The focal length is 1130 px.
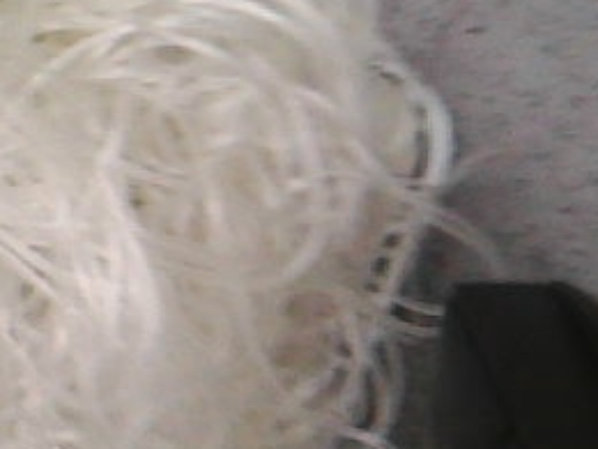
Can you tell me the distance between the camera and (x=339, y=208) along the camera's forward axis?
0.711 ft

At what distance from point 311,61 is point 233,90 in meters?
0.021

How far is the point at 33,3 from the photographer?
0.200 metres

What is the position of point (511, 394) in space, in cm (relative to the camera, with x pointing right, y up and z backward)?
(1.6, -1.3, -9.3)

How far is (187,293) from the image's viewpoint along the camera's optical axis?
7.66 inches

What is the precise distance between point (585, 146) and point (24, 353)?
183 mm

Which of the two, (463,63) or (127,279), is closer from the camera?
(127,279)

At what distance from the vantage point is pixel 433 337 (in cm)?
30.9

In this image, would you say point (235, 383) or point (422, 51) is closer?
point (235, 383)

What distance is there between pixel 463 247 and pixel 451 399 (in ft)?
0.678

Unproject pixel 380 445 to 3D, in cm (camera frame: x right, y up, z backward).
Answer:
(1.9, -5.3, -29.2)

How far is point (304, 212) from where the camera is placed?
21.1 cm

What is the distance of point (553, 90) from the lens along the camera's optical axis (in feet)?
1.058

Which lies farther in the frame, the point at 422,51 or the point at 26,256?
the point at 422,51

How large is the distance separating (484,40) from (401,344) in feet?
0.288

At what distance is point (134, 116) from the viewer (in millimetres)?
196

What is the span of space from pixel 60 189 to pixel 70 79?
20mm

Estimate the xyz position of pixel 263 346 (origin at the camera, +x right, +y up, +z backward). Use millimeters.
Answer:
(-7, -22, -213)

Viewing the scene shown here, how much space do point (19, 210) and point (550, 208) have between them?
168 millimetres

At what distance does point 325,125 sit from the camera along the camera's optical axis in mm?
213

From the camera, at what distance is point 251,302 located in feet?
0.682
